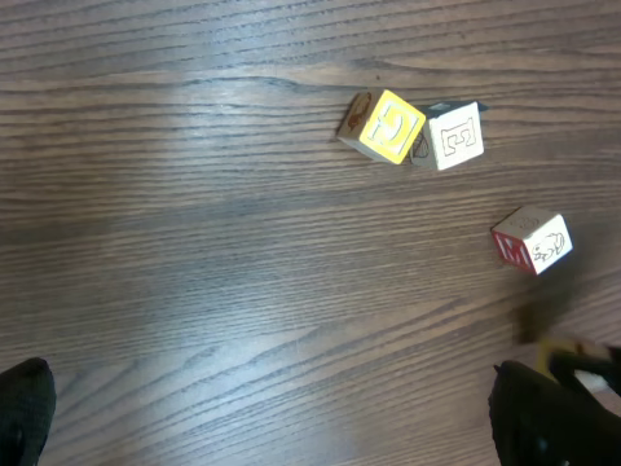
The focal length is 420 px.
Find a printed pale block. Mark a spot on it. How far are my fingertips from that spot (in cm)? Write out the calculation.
Where the fingertips would meet: at (260, 382), depth ~ 9.5 cm
Printed pale block: at (449, 141), depth ~ 23.1 cm
Ahead = object depth - fingertip depth = 23.1 - 9.5 = 13.6 cm
Right of the fingertips ~ 10.3 cm
Down from the fingertips ~ -8.5 cm
Total distance = sqrt(ahead**2 + right**2 + down**2) = sqrt(13.6**2 + 10.3**2 + (-8.5)**2) = 19.1 cm
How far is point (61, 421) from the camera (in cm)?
25.8
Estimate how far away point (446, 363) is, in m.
0.316
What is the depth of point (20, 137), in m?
0.211
